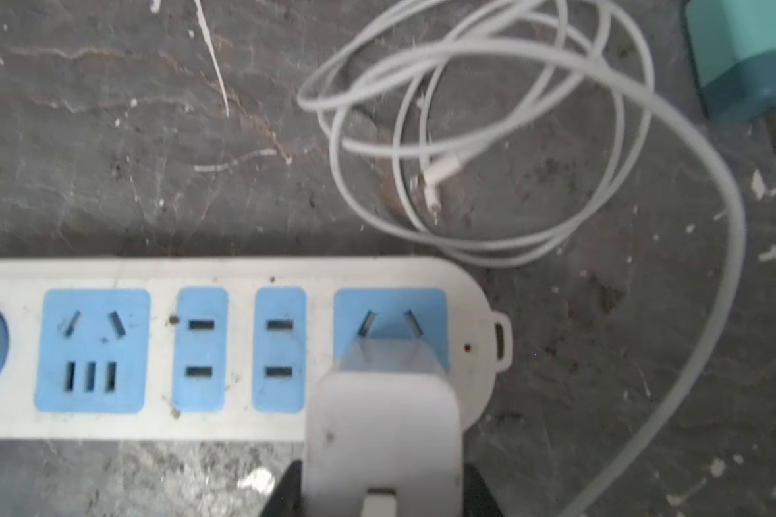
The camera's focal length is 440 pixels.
(1) If I drag the white plug at x=386, y=435 straight away from the white power strip at x=182, y=346, which way does it move in the image, right or left?
Solution: right
(2) If every pixel's x is replaced by image width minus x, does the white power strip at x=182, y=346 then sit to the right or left of the white plug at x=386, y=435?
Solution: right
